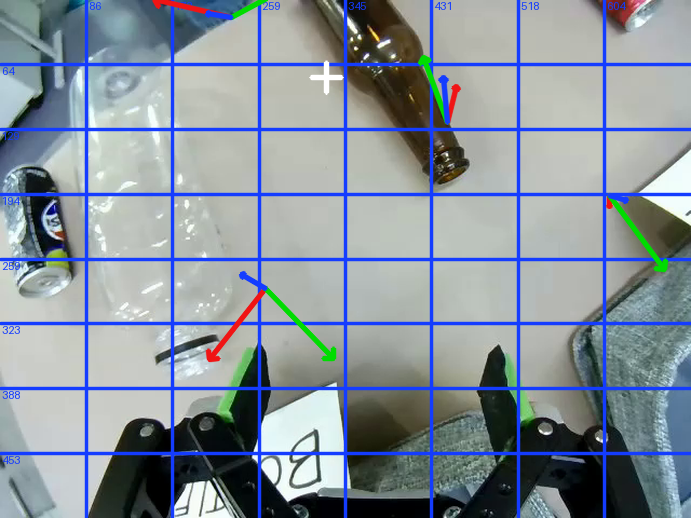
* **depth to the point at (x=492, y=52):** 0.240 m.
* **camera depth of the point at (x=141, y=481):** 0.074 m.
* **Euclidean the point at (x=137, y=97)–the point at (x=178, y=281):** 0.140 m.
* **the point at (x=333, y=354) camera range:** 0.234 m.
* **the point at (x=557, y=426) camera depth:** 0.091 m.
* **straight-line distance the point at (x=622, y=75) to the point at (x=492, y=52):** 0.115 m.
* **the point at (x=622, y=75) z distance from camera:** 0.230 m.
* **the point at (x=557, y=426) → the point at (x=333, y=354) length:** 0.158 m.
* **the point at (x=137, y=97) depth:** 0.232 m.
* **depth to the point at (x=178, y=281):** 0.230 m.
